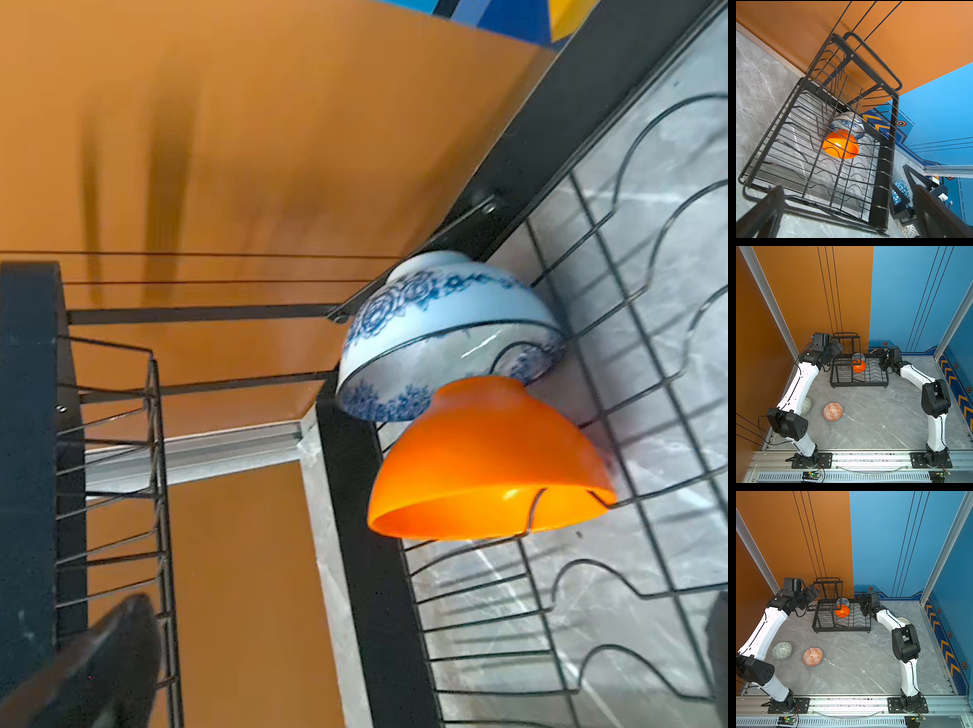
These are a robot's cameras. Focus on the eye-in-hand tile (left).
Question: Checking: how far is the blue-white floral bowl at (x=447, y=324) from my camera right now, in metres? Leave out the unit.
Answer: 0.225

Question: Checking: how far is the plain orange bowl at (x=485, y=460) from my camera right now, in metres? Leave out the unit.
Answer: 0.216

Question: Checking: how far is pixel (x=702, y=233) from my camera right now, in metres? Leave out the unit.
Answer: 0.212

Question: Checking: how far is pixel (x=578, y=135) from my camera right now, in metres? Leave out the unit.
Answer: 0.229

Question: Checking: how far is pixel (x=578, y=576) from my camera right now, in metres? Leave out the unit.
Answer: 0.300

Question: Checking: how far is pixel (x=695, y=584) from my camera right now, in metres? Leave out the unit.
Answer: 0.234

